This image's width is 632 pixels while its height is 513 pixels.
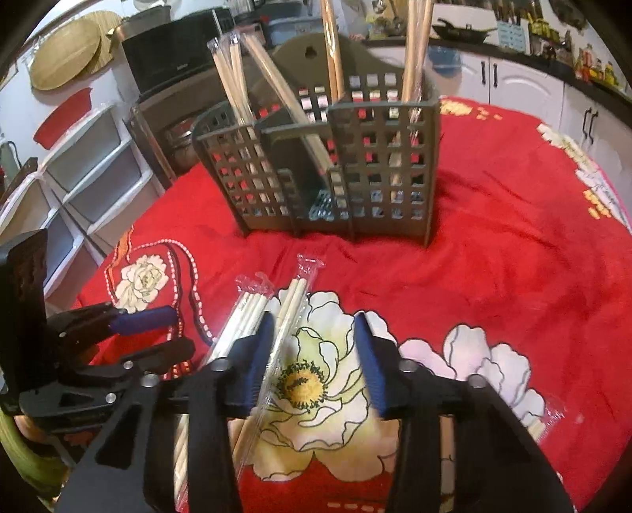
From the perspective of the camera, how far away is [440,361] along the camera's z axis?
11.6 cm

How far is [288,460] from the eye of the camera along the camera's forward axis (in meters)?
0.100

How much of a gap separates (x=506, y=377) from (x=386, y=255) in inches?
4.74

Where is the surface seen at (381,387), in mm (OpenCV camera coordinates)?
(23, 43, 71)

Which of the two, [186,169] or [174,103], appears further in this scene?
[186,169]

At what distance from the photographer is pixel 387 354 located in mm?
88

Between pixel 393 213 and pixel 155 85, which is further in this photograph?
pixel 155 85

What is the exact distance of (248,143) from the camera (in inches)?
5.97

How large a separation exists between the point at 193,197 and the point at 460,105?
0.493 meters

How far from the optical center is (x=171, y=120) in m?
0.656

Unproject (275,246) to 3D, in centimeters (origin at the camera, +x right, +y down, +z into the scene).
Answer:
(-3.3, -1.2, 20.5)

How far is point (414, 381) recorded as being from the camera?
69 mm

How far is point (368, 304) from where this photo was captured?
0.500 ft

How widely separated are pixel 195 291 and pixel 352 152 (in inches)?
6.74

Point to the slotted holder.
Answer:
(324, 166)

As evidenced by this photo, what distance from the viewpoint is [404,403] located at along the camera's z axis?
0.063 m

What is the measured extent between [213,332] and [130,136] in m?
0.875

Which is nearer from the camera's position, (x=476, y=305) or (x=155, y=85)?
(x=476, y=305)
